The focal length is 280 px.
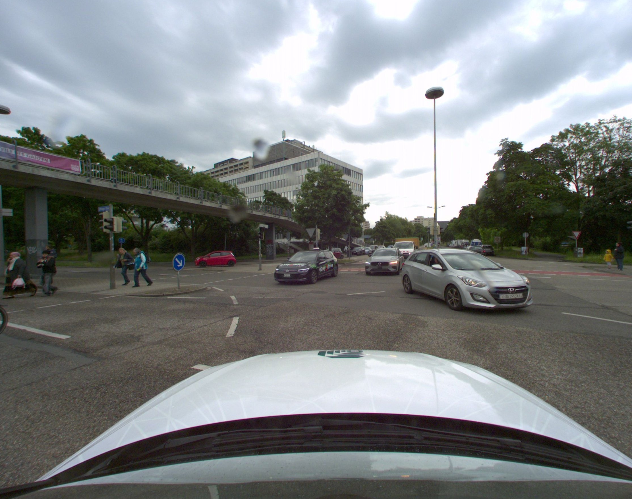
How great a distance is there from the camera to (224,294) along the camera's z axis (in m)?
9.61

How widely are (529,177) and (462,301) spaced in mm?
37405

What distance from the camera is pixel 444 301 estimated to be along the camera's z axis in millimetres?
6889

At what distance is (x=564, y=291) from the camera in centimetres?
840

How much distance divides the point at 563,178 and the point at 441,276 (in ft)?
109

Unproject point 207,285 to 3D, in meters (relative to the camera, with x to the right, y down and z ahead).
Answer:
(-4.75, 1.54, 12.60)

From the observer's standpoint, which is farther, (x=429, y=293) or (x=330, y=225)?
(x=330, y=225)

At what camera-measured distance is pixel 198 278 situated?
16.0m

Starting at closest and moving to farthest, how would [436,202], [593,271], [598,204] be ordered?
[593,271] → [436,202] → [598,204]

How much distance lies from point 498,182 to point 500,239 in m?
12.5

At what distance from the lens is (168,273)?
768 inches

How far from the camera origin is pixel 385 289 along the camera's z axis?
9.89 meters

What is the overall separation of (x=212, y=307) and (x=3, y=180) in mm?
15185

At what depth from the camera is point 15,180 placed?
1499 cm

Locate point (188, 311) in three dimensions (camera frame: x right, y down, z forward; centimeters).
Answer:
(-315, 153, 718)

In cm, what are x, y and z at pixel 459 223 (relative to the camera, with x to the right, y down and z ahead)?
(3492, -611, 6419)

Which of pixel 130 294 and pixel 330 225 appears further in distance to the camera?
pixel 330 225

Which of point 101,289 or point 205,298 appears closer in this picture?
point 205,298

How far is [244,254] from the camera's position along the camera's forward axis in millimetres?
42397

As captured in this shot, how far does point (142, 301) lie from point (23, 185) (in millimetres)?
12747

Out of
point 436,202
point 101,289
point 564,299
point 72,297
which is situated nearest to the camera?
point 564,299

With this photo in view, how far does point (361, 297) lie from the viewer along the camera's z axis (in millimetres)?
8390

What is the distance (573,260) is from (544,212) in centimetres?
716
